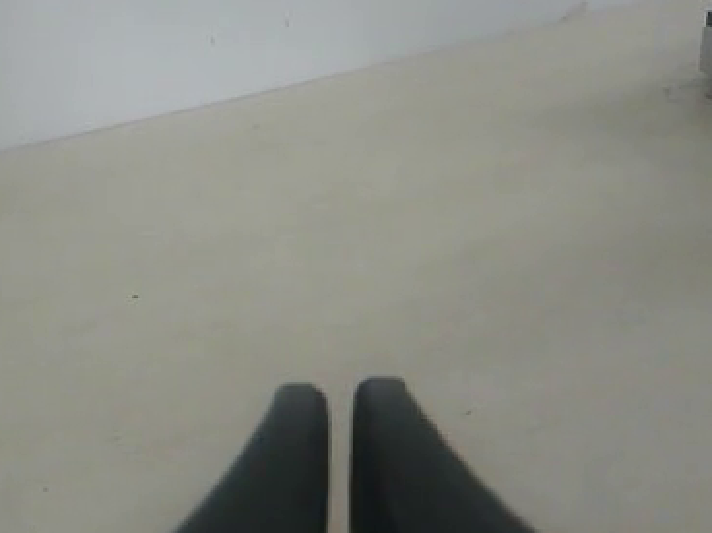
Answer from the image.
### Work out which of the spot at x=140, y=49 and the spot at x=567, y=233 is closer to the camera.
spot at x=567, y=233

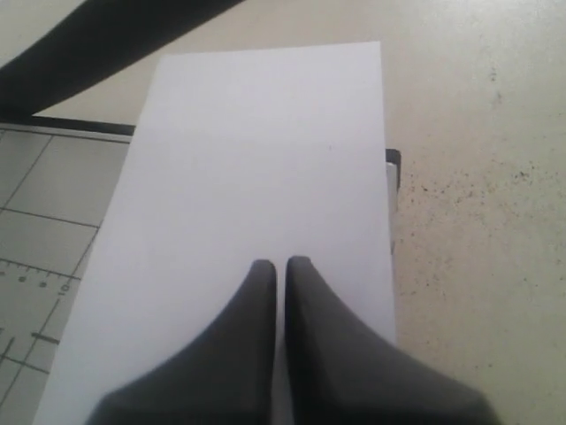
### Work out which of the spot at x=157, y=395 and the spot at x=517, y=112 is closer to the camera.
spot at x=157, y=395

